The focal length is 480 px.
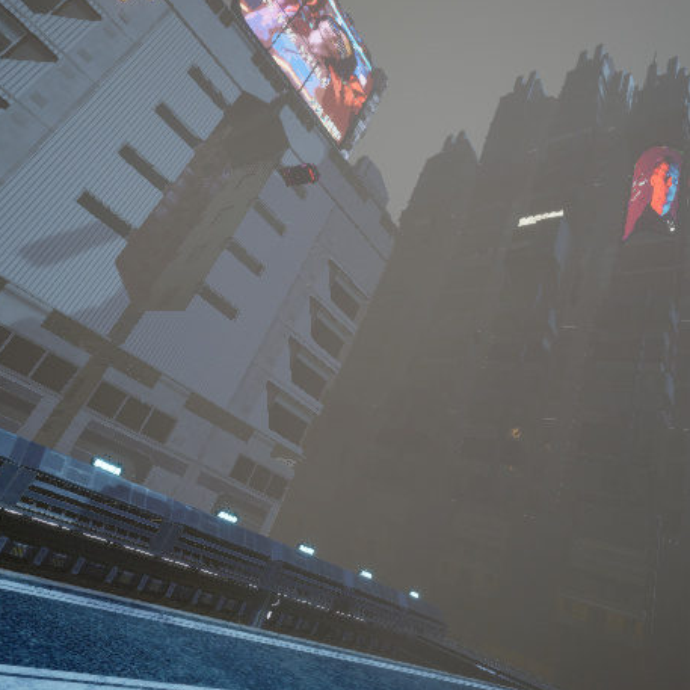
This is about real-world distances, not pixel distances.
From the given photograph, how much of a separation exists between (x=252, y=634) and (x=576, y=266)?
196 ft

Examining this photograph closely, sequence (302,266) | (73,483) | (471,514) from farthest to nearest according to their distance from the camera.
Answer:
(302,266)
(471,514)
(73,483)

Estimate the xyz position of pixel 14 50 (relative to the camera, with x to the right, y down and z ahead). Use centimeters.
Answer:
(-2531, -2281, 4007)

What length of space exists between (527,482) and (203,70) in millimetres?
53198

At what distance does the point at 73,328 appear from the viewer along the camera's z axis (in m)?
44.1

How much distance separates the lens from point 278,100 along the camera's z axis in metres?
60.2

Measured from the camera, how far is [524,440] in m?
48.2

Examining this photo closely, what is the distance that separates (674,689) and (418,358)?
140 feet

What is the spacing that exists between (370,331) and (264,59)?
119 feet

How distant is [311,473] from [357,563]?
51.3ft

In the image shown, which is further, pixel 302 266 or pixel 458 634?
pixel 302 266

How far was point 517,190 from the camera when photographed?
7404 cm

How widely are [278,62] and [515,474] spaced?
174 ft

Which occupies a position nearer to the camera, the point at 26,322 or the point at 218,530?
the point at 218,530

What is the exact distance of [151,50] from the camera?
154 feet

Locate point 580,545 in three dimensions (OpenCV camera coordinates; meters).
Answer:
(20.85, 17.69, 40.76)

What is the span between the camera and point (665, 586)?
35.7 m

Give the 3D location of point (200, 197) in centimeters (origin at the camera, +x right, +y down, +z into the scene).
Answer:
(-2146, -2237, 7539)

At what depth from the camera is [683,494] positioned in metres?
38.4

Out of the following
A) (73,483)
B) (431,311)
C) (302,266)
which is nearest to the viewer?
(73,483)

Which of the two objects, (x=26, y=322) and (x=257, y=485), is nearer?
(x=26, y=322)

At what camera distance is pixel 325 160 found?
62.4 metres

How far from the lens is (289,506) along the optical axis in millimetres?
64525
